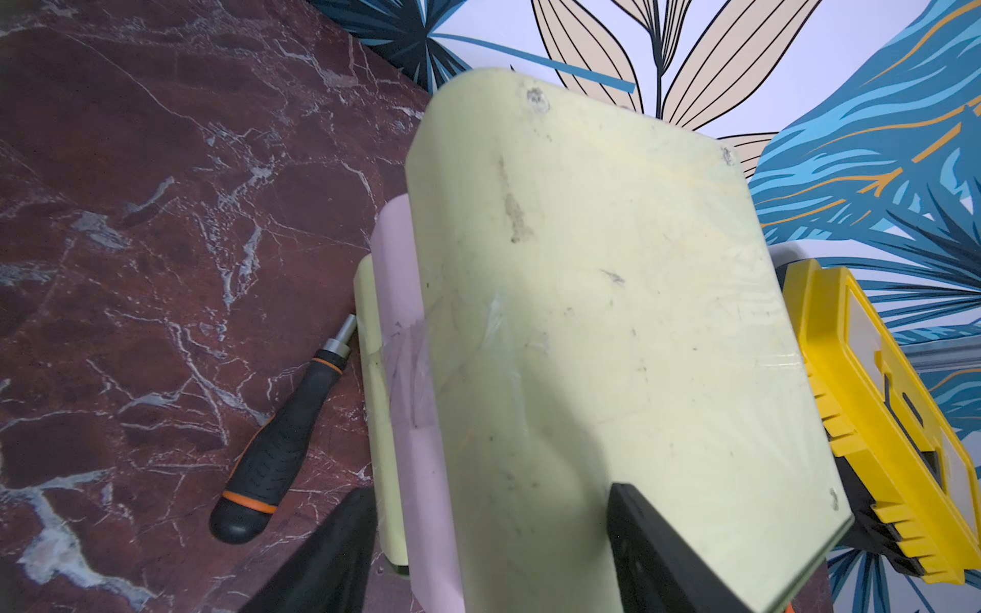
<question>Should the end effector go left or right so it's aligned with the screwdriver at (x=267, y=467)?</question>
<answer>left</answer>
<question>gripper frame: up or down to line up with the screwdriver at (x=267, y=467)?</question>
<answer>down</answer>
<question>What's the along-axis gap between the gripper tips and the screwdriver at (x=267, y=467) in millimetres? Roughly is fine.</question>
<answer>89</answer>
